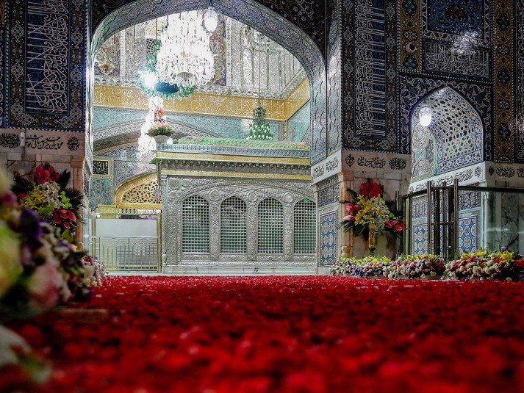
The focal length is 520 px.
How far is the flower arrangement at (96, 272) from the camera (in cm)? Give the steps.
Opposite edges: (88, 254), (99, 286)
True span ≈ 25.2 cm
Span in the image = √((99 − 88)² + (286 − 254)²) = 34 px
Depth = focal length × true span ÷ span in the image = 520 × 25.2 ÷ 34 = 385.4 cm
